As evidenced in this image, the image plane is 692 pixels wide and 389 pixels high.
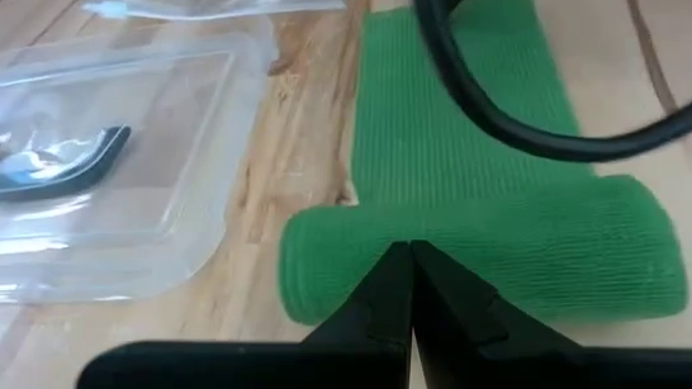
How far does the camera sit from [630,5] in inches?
8.52

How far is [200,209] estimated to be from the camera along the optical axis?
0.645 ft

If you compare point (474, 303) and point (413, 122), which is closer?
point (474, 303)

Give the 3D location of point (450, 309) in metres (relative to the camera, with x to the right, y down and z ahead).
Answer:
(0.017, 0.019, 0.066)

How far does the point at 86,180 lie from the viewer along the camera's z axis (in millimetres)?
222

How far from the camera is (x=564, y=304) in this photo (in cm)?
11.5

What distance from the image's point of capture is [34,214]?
0.724 feet

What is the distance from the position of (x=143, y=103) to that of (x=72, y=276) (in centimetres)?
11.9

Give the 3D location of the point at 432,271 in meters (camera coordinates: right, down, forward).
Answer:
(0.018, 0.016, 0.082)

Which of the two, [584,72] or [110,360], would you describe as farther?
[584,72]

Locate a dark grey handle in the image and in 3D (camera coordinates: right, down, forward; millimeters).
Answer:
(57, 186), at (-152, -4, 220)

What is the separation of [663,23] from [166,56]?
30.3cm

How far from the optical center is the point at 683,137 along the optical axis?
15.9 centimetres

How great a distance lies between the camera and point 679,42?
192 millimetres

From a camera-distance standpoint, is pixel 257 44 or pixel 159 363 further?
pixel 257 44

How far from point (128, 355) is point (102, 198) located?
0.210 metres

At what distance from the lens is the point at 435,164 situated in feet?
0.593

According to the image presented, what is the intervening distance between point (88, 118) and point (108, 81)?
0.122 feet
